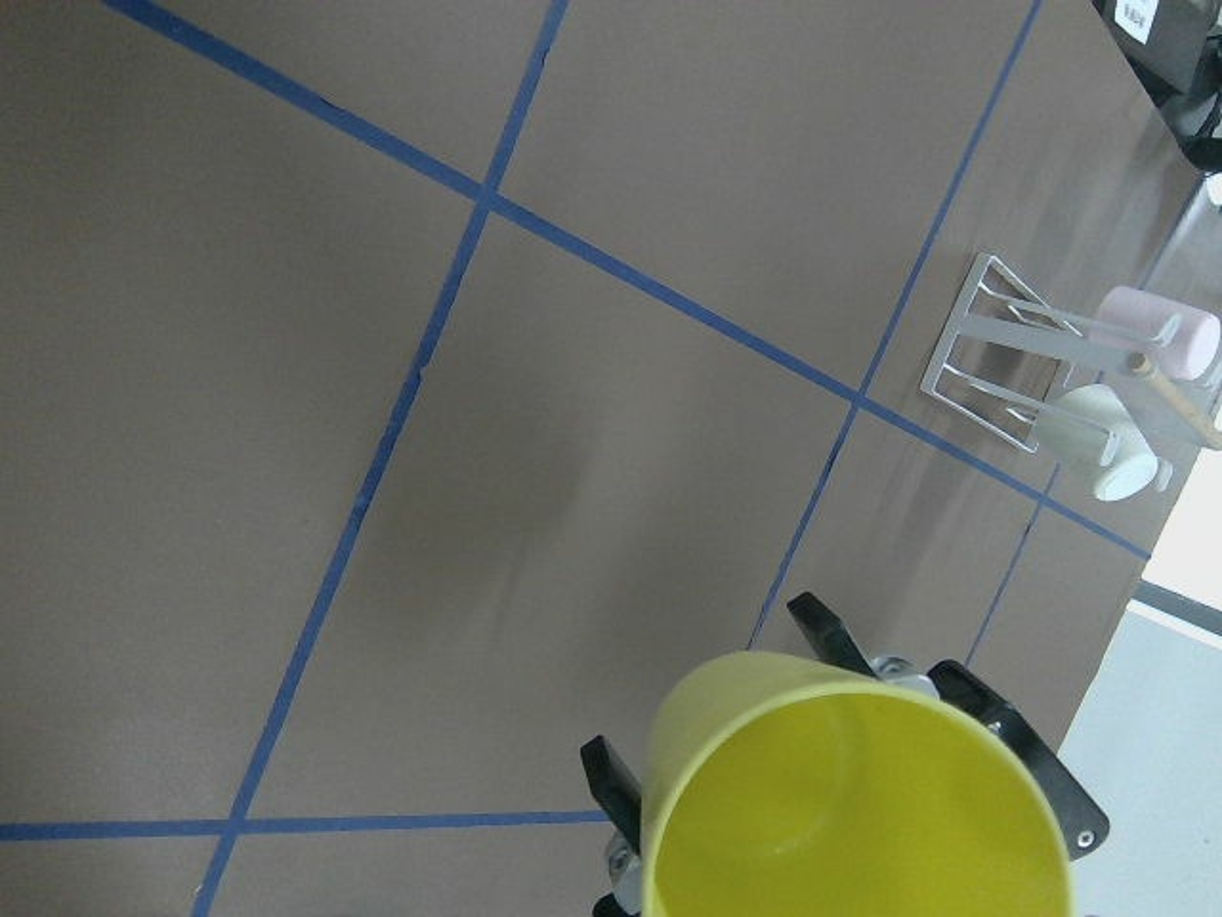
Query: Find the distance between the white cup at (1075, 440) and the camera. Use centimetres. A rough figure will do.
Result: 77 centimetres
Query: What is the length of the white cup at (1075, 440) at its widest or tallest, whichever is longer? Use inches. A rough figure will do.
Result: 4 inches
